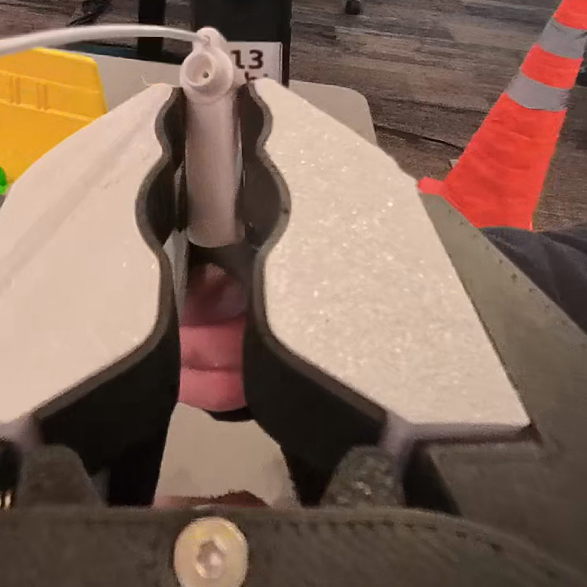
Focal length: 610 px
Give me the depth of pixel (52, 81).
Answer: 17.0 in.
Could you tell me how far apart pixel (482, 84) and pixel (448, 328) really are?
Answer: 91.6 in.
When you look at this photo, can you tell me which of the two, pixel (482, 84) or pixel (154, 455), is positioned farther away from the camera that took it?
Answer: Pixel (482, 84).
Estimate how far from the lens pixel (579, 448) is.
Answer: 2.8 in.
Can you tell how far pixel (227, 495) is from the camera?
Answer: 14.0 in.
